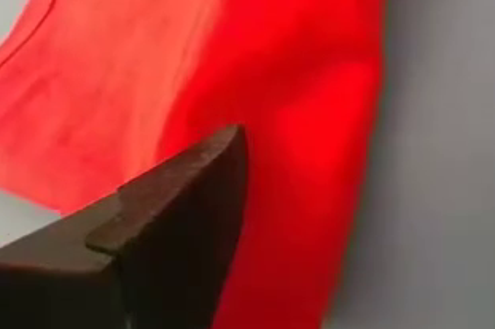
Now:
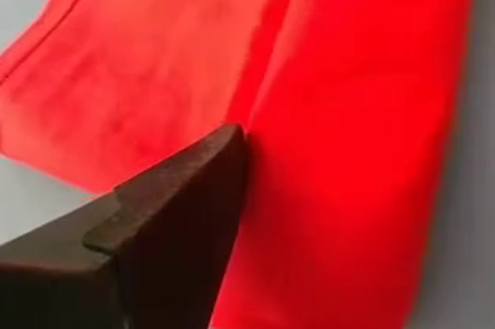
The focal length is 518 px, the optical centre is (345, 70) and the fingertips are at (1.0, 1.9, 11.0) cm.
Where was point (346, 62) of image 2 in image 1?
[257, 67]
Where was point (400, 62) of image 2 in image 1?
[309, 68]
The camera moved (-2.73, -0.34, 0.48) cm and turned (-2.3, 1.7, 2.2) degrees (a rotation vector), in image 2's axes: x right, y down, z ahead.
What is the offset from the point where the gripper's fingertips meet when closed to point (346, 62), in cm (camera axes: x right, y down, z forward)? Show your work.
Match in image 1: (257, 67)
Lens distortion: small
Without the rotation = (257, 67) rotated by (2.3, -1.7, -2.2) degrees = (241, 50)
Parallax in x = 241 − 346 = -105 px
Pixels from centre = 241 − 345 = -104 px
Depth = (focal length × move right − pixels from centre × move ahead) ÷ parallax = (518 × (-2.73) − (-104) × 0.48) ÷ (-105) = (-1414.14 − (-49.92)) ÷ (-105) = -1364.22 ÷ (-105) = 13.0 cm
Right of the camera = (x − centre x) × depth ÷ focal length = (346 − 345) × 13.0 ÷ 518 = 0.0 cm
Down from the camera = (y − centre y) × depth ÷ focal length = (62 − 70) × 13.0 ÷ 518 = -0.2 cm
From the fingertips = (right, down, depth) − fingertips = (0.0, -0.2, 13.0) − (1.0, 1.9, 11.0) = (-1.0, -2.1, 2.0) cm
Would the fingertips close on that exact spot? no
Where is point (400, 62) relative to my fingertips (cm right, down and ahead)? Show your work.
Match in image 1: (309, 68)
Lens distortion: small
Without the rotation = (309, 68) rotated by (2.3, -1.7, -2.2) degrees = (293, 49)
Parallax in x = 293 − 400 = -107 px
Pixels from centre = 293 − 345 = -52 px
Depth = (focal length × move right − pixels from centre × move ahead) ÷ parallax = (518 × (-2.73) − (-52) × 0.48) ÷ (-107) = (-1414.14 − (-24.96)) ÷ (-107) = -1389.18 ÷ (-107) = 13.0 cm
Right of the camera = (x − centre x) × depth ÷ focal length = (400 − 345) × 13.0 ÷ 518 = 1.4 cm
Down from the camera = (y − centre y) × depth ÷ focal length = (62 − 70) × 13.0 ÷ 518 = -0.2 cm
From the fingertips = (right, down, depth) − fingertips = (1.4, -0.2, 13.0) − (1.0, 1.9, 11.0) = (0.4, -2.1, 2.0) cm
Would the fingertips close on that exact spot? no
